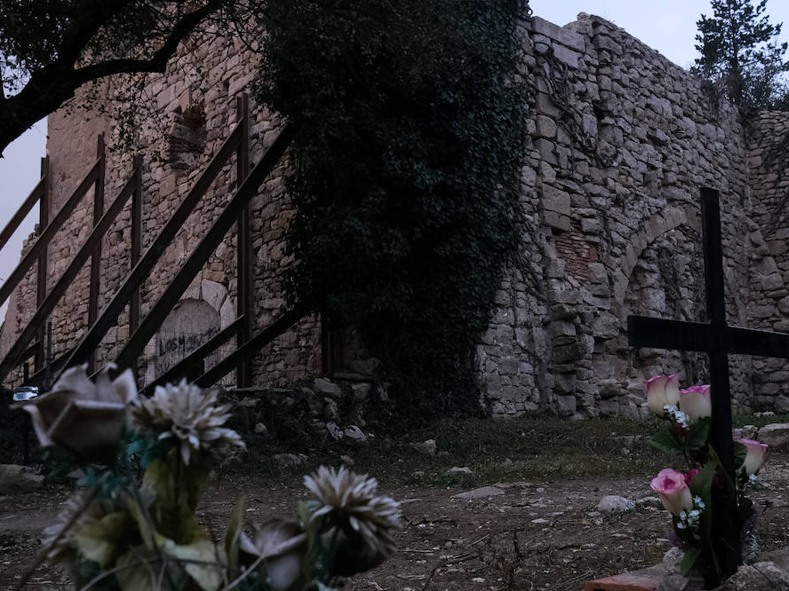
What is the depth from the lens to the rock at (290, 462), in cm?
706.2
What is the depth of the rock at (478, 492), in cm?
561.3
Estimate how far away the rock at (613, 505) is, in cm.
455.5
